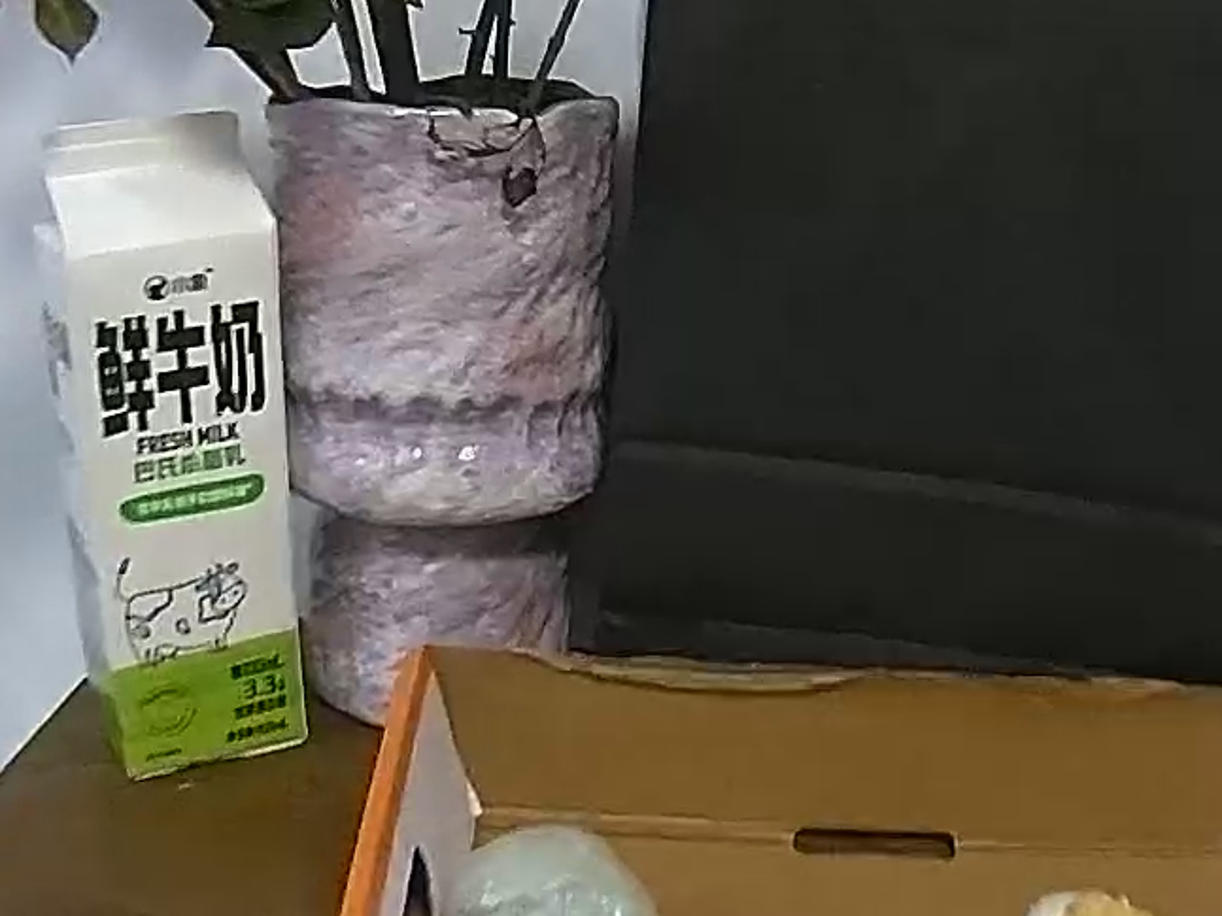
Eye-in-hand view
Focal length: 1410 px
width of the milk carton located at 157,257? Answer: About 0.075 meters
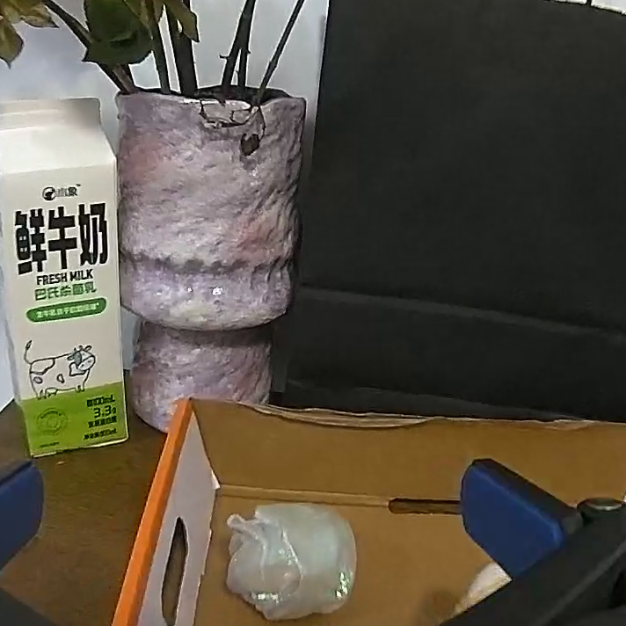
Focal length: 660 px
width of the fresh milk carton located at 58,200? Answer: About 0.072 meters
